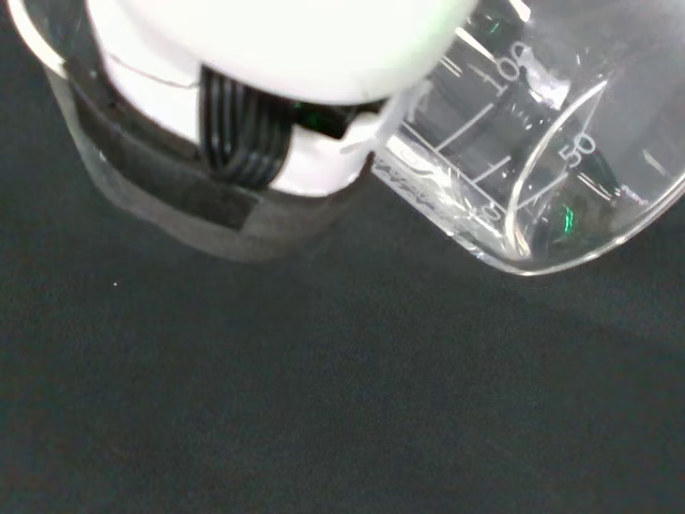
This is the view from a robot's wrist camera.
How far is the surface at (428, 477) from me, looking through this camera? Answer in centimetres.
~24.1 cm

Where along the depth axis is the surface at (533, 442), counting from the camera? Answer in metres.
~0.254 m

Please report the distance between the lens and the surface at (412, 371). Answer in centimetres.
~25.2 cm

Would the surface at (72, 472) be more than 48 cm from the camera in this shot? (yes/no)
no

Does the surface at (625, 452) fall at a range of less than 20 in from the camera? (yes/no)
yes

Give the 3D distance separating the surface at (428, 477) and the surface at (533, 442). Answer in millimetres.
~45 mm

